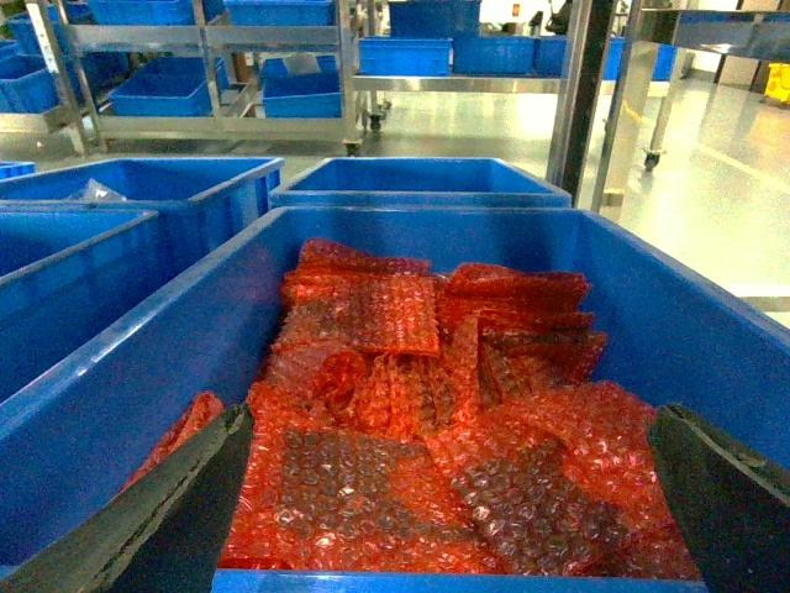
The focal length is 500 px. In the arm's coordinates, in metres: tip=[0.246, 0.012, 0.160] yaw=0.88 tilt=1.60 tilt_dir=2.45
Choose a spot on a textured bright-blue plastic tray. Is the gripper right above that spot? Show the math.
Textured bright-blue plastic tray: pixel (204, 308)
Going straight down, the gripper lands: below the picture
Gap right in the picture ≈ -0.146 m
Gap up in the picture ≈ 0.209 m
Picture right, in the arm's axes = (cos(yaw), sin(yaw)) = (cos(0.88), sin(0.88)) = (0.637, 0.771)
Picture up, in the arm's axes = (-sin(yaw), cos(yaw)) = (-0.771, 0.637)
Move = gap right × picture right + gap up × picture up = -0.146 × (0.637, 0.771) + 0.209 × (-0.771, 0.637) = (-0.254, 0.021) m
Target = tip + move = (0.246, 0.012) + (-0.254, 0.021) = (-0.008, 0.033) m
Distance to move = √((-0.254)² + 0.021²) = 0.255 m
Lined up (within 0.02 m)? 0.255 ≥ 0.02, so no
